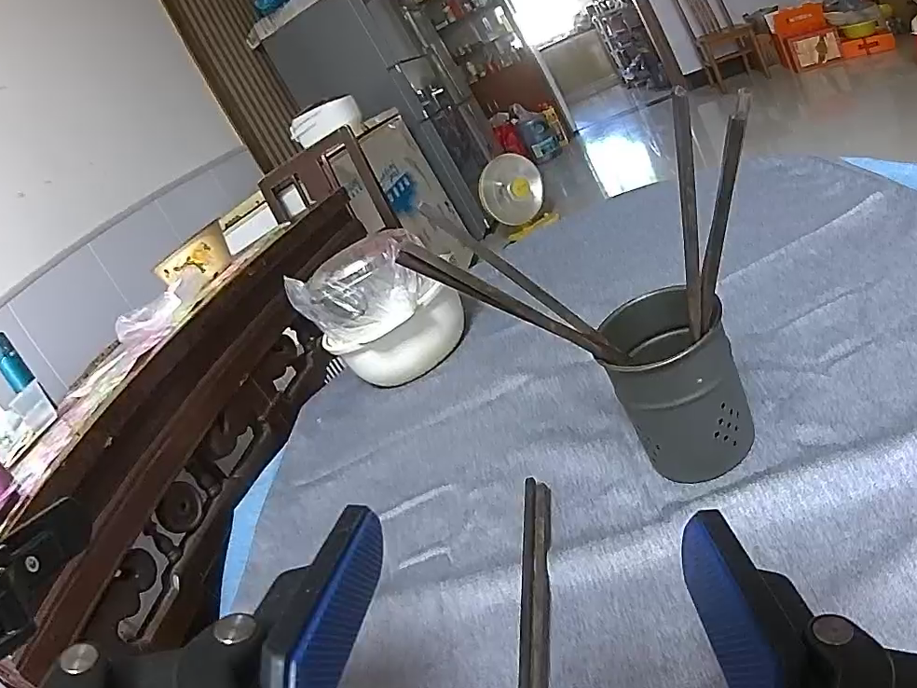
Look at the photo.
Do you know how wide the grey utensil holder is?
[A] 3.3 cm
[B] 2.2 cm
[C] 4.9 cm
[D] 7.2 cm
D
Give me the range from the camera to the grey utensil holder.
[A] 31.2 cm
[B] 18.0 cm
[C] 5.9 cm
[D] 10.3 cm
A
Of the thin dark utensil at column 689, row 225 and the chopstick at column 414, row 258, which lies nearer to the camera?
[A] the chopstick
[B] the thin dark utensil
B
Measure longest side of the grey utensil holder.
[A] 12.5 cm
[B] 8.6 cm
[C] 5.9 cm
A
